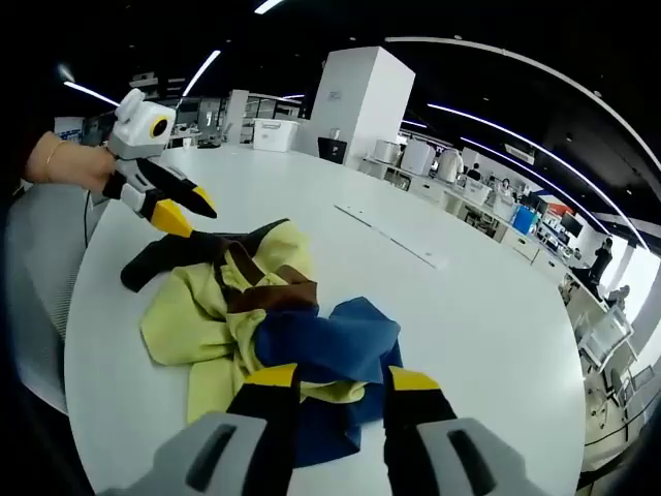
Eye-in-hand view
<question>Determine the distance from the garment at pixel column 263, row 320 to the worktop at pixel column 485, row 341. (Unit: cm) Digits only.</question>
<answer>28</answer>
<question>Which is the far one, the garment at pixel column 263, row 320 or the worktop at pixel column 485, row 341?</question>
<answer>worktop</answer>
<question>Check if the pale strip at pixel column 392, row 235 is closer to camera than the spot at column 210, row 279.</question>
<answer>No</answer>
